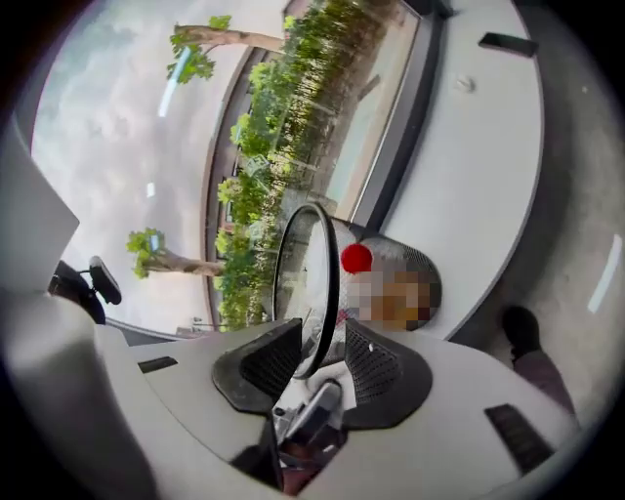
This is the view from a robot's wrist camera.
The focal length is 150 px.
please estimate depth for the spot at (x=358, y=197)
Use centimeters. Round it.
roughly 45 cm
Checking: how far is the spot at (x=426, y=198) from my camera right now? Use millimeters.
roughly 298 mm
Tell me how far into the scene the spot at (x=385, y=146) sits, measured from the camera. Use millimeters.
roughly 357 mm
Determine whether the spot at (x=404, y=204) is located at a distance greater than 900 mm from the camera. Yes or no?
no
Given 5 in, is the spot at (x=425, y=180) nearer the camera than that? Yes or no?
no
